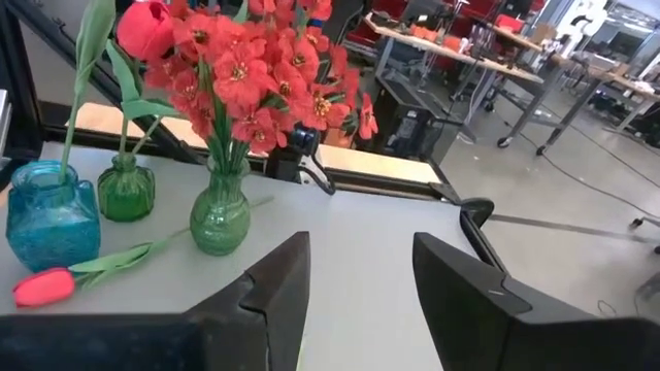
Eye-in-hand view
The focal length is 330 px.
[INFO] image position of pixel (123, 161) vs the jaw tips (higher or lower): higher
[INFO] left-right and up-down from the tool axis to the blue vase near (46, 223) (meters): left by 0.271, down by 0.081
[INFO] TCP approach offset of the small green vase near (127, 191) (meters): 0.292
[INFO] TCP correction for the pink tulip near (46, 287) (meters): left by 0.284, down by 0.145
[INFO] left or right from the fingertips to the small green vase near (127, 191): left
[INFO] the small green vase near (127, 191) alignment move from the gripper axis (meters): left by 0.269, down by 0.095
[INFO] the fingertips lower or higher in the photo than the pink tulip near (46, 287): higher
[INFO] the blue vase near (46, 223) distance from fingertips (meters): 0.332
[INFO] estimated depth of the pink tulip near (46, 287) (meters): 0.316
